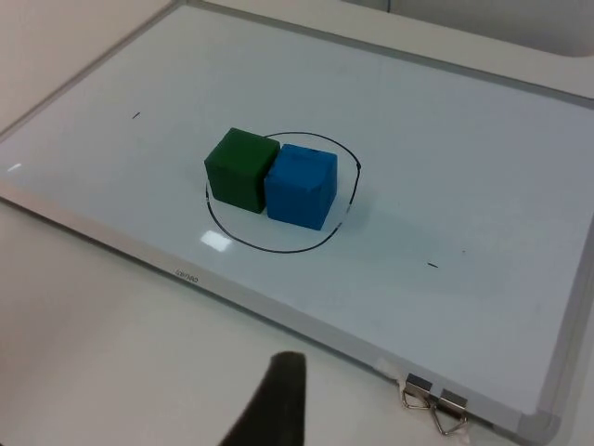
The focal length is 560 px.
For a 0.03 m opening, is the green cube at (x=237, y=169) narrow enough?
No
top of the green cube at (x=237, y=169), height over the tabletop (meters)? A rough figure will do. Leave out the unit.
0.05
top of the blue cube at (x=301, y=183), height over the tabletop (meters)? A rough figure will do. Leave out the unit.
0.06
